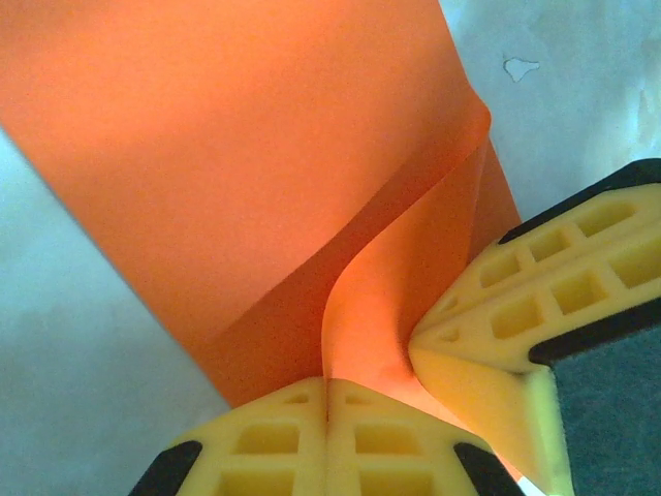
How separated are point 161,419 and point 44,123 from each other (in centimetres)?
5.6

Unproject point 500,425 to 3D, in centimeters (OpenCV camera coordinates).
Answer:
(3.5, 3.4, 8.0)

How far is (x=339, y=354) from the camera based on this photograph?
94mm

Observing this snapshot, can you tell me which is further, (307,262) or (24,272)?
(307,262)

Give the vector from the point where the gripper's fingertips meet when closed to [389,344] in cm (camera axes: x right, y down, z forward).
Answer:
(1.6, -1.1, 0.7)

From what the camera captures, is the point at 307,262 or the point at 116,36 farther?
the point at 307,262

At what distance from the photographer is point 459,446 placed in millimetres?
63

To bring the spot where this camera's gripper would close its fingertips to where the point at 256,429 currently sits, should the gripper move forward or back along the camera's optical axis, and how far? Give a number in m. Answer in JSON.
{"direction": "back", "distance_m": 0.022}

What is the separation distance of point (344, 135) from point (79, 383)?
0.237 ft

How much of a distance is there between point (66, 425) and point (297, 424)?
0.040 metres

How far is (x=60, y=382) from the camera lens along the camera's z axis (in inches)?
2.73

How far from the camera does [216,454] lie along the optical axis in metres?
0.061

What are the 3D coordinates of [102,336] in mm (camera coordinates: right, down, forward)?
(-39, 15, 72)

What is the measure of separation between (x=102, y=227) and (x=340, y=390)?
55 mm

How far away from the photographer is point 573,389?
0.065 metres

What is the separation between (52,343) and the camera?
0.224ft

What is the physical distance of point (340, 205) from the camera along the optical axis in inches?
3.68

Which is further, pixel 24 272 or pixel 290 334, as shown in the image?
pixel 290 334

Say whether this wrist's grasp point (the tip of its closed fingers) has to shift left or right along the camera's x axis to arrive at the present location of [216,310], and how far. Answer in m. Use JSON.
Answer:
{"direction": "left", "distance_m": 0.022}

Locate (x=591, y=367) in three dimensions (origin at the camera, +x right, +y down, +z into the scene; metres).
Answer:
(0.041, 0.018, 0.062)

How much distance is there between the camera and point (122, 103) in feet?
0.231

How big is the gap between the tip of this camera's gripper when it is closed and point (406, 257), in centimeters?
3.9

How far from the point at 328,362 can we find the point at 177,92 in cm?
6.4

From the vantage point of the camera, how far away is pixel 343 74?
0.299ft
